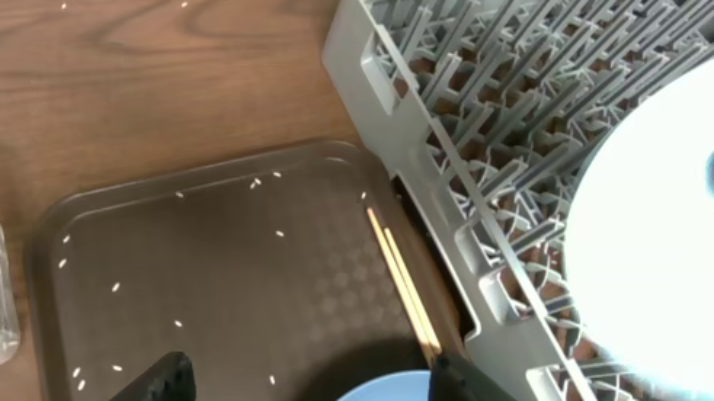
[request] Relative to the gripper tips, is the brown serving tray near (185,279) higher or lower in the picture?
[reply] Higher.
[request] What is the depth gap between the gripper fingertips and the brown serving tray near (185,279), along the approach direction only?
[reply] Approx. 23.9 cm.
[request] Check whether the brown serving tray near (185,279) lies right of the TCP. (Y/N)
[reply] N.
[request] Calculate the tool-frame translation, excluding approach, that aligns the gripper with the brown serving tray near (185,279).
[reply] Left: 10.1 cm, down: 14.1 cm.
